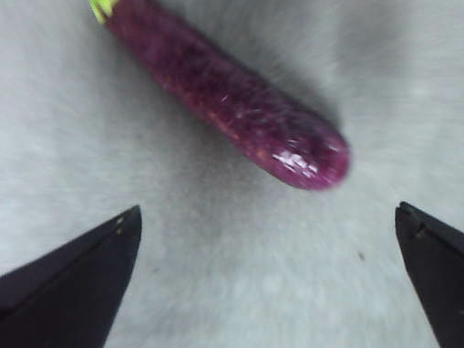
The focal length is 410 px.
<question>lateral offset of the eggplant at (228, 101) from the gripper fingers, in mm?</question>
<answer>I'd say 22 mm to the left.</answer>
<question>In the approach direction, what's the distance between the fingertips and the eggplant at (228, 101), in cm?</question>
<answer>9.2 cm or so.</answer>
